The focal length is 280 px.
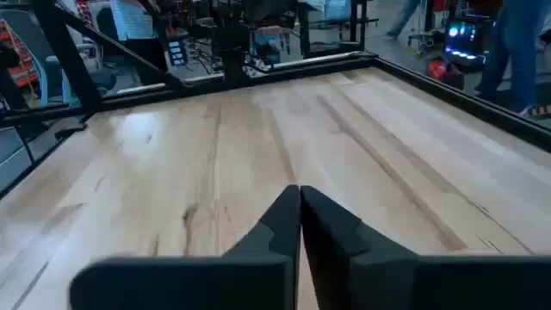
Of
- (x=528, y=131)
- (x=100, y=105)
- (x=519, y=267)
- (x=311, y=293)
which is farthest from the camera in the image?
(x=100, y=105)

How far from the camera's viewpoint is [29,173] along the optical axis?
461 millimetres

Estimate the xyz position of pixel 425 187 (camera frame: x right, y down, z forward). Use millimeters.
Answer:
(169, 35, 312)

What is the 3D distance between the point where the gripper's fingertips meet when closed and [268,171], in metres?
0.269

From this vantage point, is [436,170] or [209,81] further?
[209,81]

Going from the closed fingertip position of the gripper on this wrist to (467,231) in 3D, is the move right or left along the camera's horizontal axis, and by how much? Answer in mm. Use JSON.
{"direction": "right", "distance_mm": 166}

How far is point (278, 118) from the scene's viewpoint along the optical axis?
522mm

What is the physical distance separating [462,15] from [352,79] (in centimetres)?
301.6

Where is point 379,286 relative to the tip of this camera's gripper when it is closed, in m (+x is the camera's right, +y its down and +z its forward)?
(0.007, 0.003, -0.063)

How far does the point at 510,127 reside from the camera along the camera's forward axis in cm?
38.4

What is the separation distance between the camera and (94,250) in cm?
29.1

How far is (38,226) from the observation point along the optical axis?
0.334m

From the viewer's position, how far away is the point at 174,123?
56.5 cm

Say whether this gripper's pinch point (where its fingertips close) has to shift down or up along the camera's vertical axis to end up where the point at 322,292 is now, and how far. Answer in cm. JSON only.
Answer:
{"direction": "down", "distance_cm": 1.9}

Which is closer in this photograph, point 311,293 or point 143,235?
point 311,293

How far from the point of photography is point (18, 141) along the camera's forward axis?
583mm

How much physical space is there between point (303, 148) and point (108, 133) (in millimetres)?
413

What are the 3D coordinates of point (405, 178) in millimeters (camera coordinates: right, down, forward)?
(154, 27, 329)

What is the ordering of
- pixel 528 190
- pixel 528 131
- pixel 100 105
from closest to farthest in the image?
pixel 528 190 < pixel 528 131 < pixel 100 105

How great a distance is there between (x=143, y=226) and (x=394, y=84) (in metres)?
0.547

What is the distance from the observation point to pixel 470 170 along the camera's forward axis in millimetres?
325

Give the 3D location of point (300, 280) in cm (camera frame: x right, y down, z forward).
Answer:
(2.1, 10.4, 23.4)

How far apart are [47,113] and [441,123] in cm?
84.1

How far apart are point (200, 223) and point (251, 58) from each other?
501 mm

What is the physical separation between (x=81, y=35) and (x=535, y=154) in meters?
0.825

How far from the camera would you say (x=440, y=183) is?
31.3 cm
